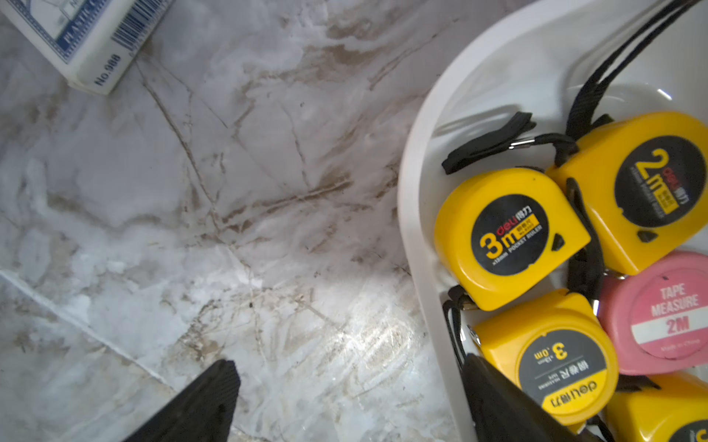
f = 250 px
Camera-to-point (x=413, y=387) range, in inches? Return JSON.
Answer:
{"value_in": 6.0}
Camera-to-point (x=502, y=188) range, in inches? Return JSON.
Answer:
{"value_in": 4.2}
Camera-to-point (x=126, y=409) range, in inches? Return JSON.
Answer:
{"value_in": 6.4}
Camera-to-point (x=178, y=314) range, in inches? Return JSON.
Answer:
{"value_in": 6.0}
